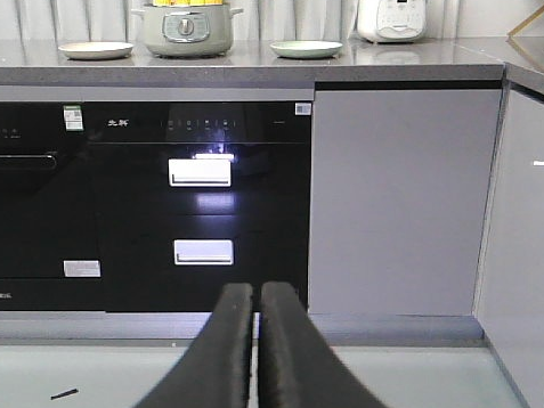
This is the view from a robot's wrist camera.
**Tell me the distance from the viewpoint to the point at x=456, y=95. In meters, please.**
1.413 m

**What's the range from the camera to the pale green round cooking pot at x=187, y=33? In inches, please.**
56.5 in

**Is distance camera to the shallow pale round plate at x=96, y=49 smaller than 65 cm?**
nope

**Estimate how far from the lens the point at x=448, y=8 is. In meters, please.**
1.881 m

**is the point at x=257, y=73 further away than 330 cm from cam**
nope

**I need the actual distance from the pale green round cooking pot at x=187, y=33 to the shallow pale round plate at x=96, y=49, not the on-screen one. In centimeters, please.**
30.2 cm

